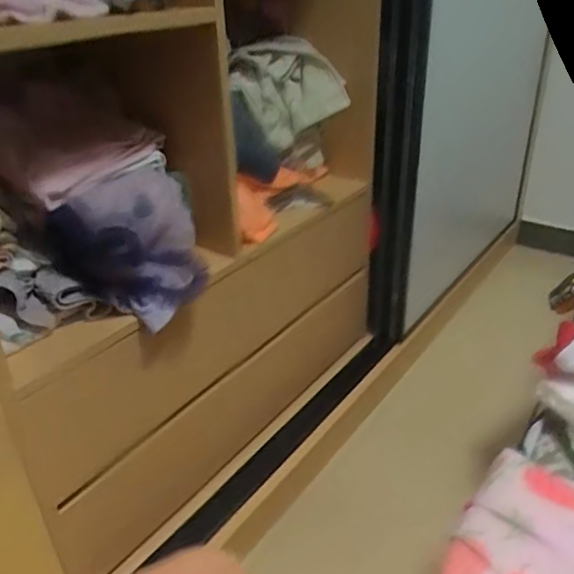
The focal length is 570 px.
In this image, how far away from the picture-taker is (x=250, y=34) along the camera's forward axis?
1076 mm

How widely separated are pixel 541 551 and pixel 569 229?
6.288 feet

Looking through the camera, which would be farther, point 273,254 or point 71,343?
point 273,254

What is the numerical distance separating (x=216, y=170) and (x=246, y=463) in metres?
0.542

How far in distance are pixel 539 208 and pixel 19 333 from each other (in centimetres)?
186.5

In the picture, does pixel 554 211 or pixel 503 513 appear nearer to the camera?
pixel 503 513

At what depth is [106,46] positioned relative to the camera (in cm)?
68.6

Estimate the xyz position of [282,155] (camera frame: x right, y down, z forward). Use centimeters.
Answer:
(-0.9, -25.6, 110.2)

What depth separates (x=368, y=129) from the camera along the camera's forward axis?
1.181m

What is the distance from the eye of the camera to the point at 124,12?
685 millimetres

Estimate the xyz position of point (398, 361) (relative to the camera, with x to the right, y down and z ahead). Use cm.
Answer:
(26.3, 17.5, 133.7)

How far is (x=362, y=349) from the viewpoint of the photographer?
4.409 feet

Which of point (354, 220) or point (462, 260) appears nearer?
point (354, 220)

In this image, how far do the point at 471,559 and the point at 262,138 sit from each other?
80.1cm

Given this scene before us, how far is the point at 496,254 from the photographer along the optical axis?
76.45 inches

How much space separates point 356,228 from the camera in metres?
1.245

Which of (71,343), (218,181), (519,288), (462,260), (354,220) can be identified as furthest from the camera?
(519,288)

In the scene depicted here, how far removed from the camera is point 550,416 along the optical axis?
0.590m

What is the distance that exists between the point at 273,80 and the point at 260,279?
0.386 metres

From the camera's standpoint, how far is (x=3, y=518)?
3.497 ft

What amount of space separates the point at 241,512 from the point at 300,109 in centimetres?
76.5

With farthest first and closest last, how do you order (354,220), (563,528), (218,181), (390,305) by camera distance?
1. (390,305)
2. (354,220)
3. (218,181)
4. (563,528)

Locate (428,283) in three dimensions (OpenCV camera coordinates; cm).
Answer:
(38.5, -0.8, 153.4)
